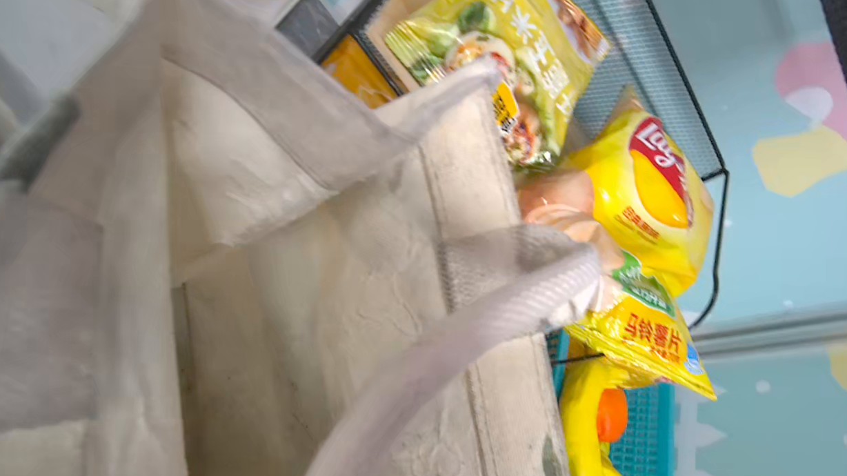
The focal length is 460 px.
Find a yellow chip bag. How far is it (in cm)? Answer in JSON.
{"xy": [628, 199], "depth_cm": 29.6}
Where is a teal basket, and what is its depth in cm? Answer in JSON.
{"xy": [642, 452], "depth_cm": 57.8}
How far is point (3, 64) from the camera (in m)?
0.269
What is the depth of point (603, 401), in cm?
47.5
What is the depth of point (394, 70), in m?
0.260
